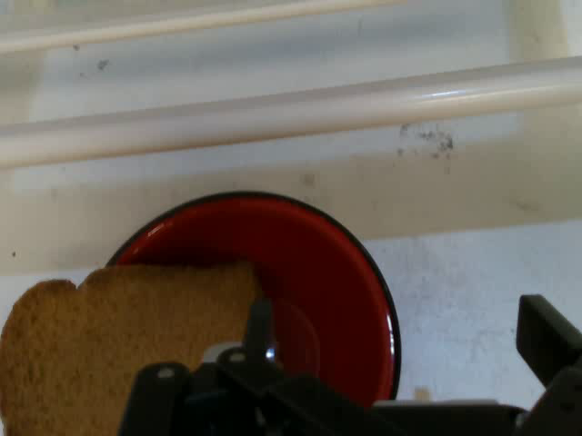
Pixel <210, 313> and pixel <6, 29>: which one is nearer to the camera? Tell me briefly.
In the comparison between pixel <210, 313> and pixel <6, 29>, the closer to the camera is pixel <210, 313>.

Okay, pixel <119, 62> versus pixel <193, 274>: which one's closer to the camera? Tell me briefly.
Checking pixel <119, 62> against pixel <193, 274>, the one with less depth is pixel <193, 274>.

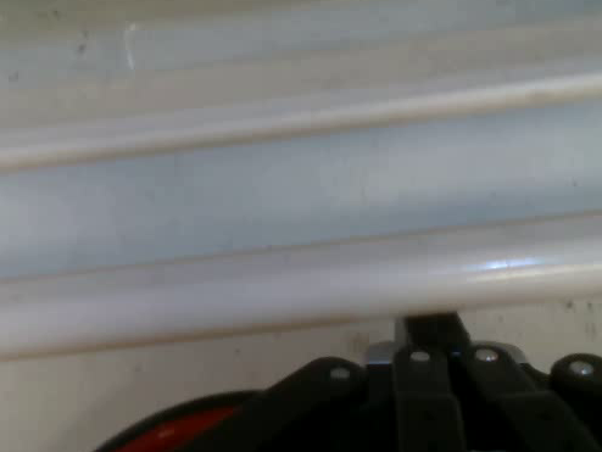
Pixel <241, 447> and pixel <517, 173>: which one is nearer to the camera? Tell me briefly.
In the comparison between pixel <241, 447> and pixel <517, 173>, the closer to the camera is pixel <241, 447>.

